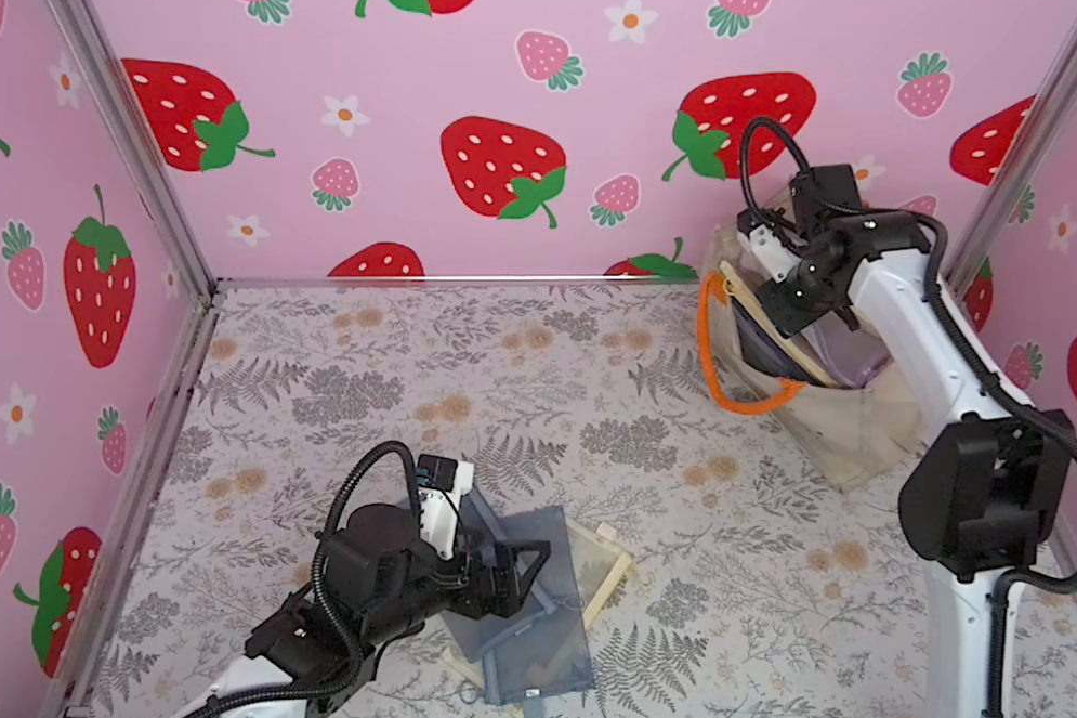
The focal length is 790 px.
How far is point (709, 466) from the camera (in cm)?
103.0
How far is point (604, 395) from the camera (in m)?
1.105
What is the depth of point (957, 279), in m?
1.246
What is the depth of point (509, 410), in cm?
108.7
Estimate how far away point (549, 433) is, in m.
1.068
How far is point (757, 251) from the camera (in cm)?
90.5
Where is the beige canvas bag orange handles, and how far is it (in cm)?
(875, 428), 91.3 cm
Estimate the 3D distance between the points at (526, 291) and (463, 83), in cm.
34.0
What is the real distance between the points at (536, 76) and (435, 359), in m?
0.414
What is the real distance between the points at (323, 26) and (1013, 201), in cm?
96.9
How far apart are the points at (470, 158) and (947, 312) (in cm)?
68.5
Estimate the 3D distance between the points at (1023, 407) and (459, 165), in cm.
77.2
